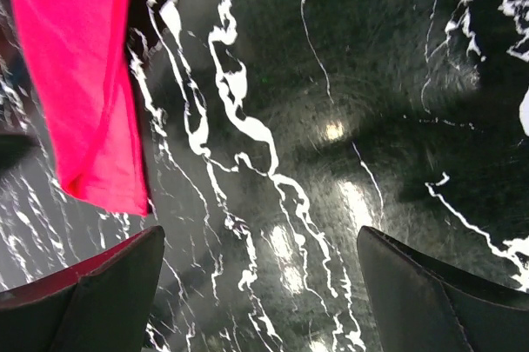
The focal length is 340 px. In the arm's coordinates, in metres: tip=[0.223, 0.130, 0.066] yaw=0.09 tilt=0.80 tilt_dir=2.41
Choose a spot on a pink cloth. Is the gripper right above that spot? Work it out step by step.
Pink cloth: at (71, 22)
Going straight down, the gripper lands at: (314, 201)
Offset right in the picture ≈ -0.162 m
Offset up in the picture ≈ 0.102 m
Picture right, in the arm's axes = (cos(yaw), sin(yaw)) = (cos(0.09), sin(0.09)) = (0.996, 0.090)
Picture up, in the arm's axes = (-sin(yaw), cos(yaw)) = (-0.090, 0.996)
Move = offset right × picture right + offset up × picture up = -0.162 × (0.996, 0.090) + 0.102 × (-0.090, 0.996) = (-0.171, 0.087) m
Target = tip + move = (0.223, 0.130) + (-0.171, 0.087) = (0.052, 0.217) m
Distance to move = √((-0.171)² + 0.087²) = 0.192 m
Lined up (within 0.02 m)? 0.192 ≥ 0.02, so no
